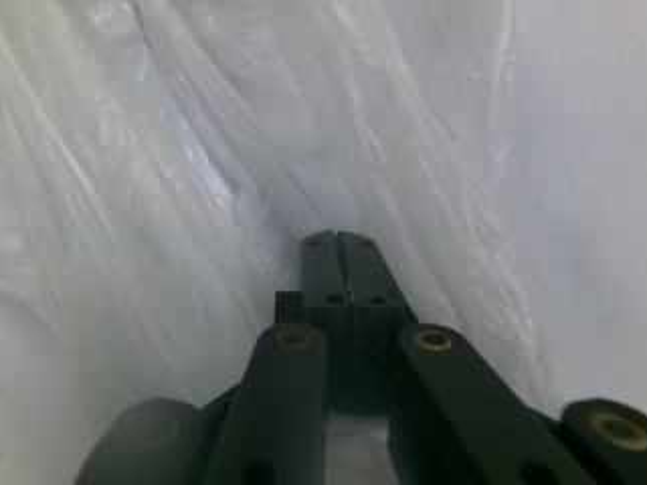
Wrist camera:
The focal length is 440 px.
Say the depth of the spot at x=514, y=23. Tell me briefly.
Roughly 0.134 m.
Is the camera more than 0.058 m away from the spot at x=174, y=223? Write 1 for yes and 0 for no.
1
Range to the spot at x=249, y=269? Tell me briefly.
Roughly 0.120 m.
